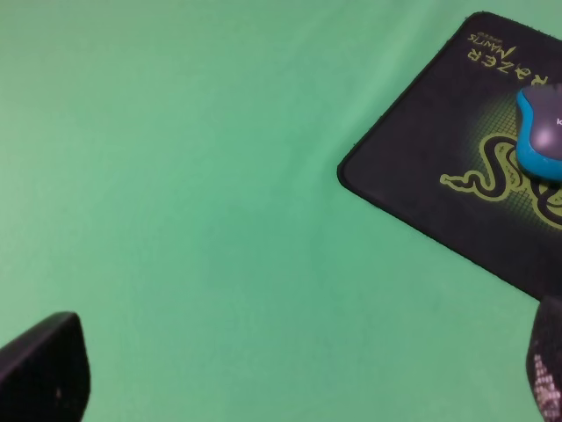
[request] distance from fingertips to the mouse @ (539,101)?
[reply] about 0.373 m
